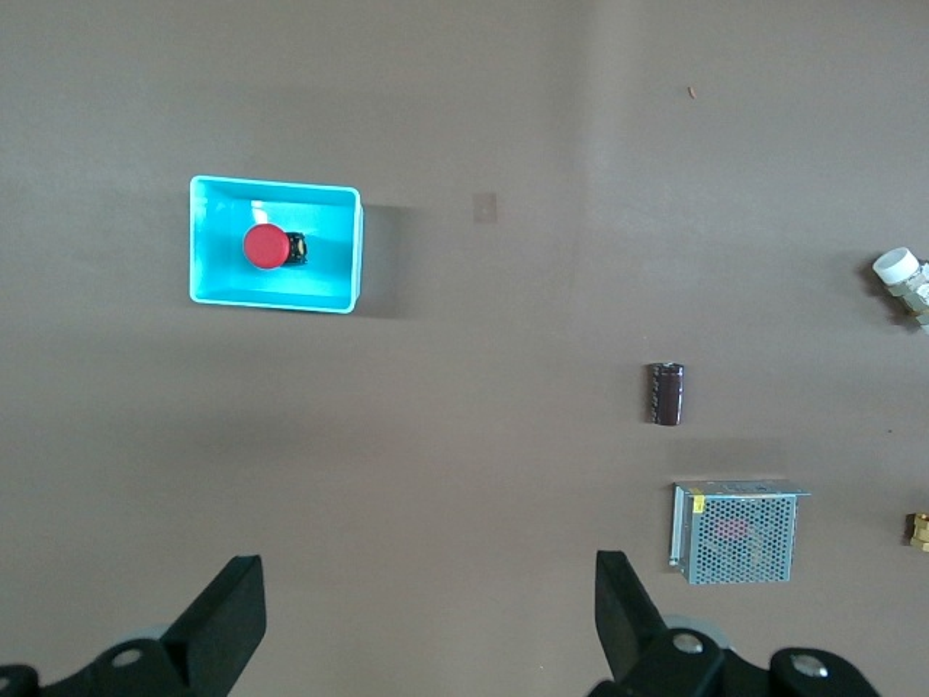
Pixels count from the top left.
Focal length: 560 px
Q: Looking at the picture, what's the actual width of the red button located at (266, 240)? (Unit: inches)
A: about 1.5 in
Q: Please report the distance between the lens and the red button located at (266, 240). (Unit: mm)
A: about 476 mm
